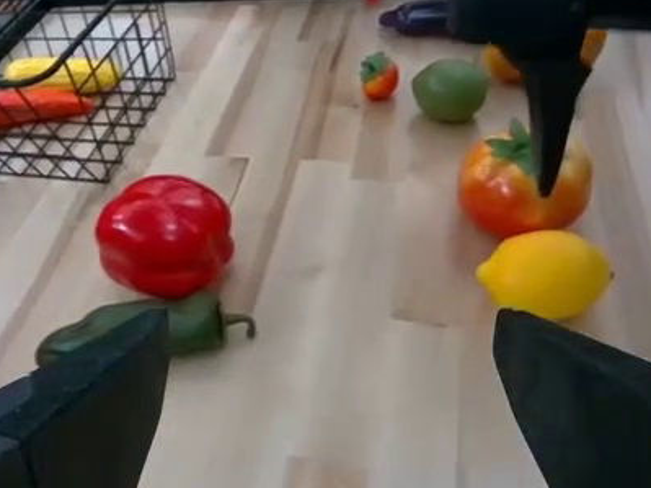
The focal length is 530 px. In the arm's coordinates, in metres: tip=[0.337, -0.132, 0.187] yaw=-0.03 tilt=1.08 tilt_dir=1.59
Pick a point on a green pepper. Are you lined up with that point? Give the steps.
Green pepper: pixel (194, 325)
Going straight down, the gripper lands: below the picture
Offset right in the picture: about -0.081 m
Offset up in the picture: about 0.114 m
Picture right, in the arm's axes = (cos(yaw), sin(yaw)) = (cos(-0.03), sin(-0.03)) = (1.000, -0.030)
Picture up, in the arm's axes = (-sin(yaw), cos(yaw)) = (0.030, 1.000)
Move = offset right * picture right + offset up * picture up = -0.081 * (1.000, -0.030) + 0.114 * (0.030, 1.000) = (-0.078, 0.116) m
New position = tip + move = (0.337, -0.132) + (-0.078, 0.116) = (0.259, -0.016) m
Length of the move = sqrt((-0.078)^2 + 0.116^2) = 0.140 m
Lined up (within 0.02 m)? 0.140 >= 0.02, so no
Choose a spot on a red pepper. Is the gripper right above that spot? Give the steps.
Red pepper: pixel (165, 234)
Going straight down, the gripper lands: below the picture
Offset right in the picture: about -0.098 m
Offset up in the picture: about 0.157 m
Picture right, in the arm's axes = (cos(yaw), sin(yaw)) = (cos(-0.03), sin(-0.03)) = (1.000, -0.030)
Picture up, in the arm's axes = (-sin(yaw), cos(yaw)) = (0.030, 1.000)
Move = offset right * picture right + offset up * picture up = -0.098 * (1.000, -0.030) + 0.157 * (0.030, 1.000) = (-0.093, 0.160) m
New position = tip + move = (0.337, -0.132) + (-0.093, 0.160) = (0.244, 0.028) m
Length of the move = sqrt((-0.093)^2 + 0.160^2) = 0.185 m
Lined up (within 0.02 m)? 0.185 >= 0.02, so no
